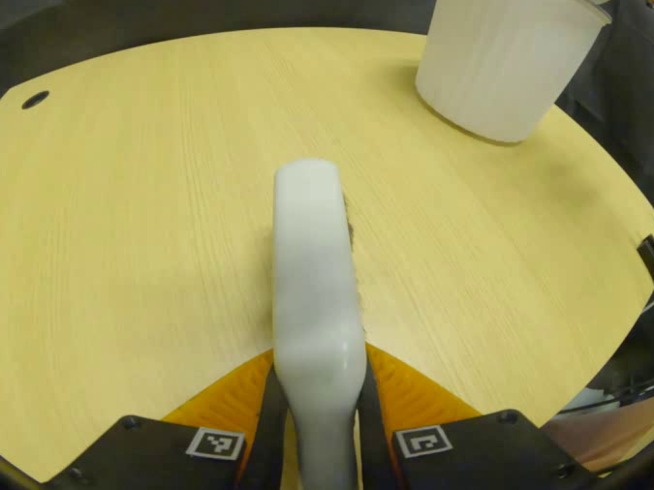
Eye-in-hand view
[request] I need to know which is nearer the camera, the garbage bin at [507, 52] or the spot at [310, 265].
[reply] spot at [310, 265]
[request] Depth estimate for the spot at [549, 85], please. (Unit: cm) Digits only.
[reply] 24.1
[request] Need the closer of the spot at [119, 347] and the spot at [233, 55] to the camera.
[reply] spot at [119, 347]
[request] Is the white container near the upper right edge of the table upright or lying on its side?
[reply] The white container is standing upright.
[request] From where this photo was taken, how far away is the spot at [354, 32] in cm? Digits only.
[reply] 49.7
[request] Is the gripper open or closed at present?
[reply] The gripper is closed around a pale, elongated object.
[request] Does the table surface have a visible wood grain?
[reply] Yes, the table surface has a visible wood grain.
